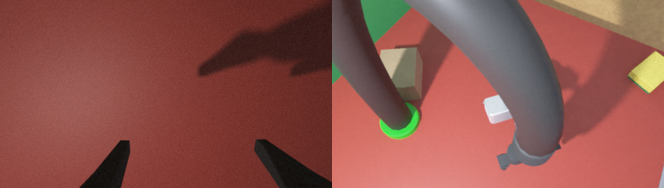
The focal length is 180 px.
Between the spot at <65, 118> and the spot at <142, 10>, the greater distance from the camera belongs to the spot at <65, 118>.
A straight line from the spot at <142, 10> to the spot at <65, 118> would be 6 inches long.
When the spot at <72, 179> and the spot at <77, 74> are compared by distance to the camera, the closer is the spot at <77, 74>.
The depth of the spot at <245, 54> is 7 inches.
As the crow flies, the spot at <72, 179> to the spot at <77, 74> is 6 inches.
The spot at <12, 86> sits 8 inches from the camera.
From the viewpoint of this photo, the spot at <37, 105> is 8 inches away.
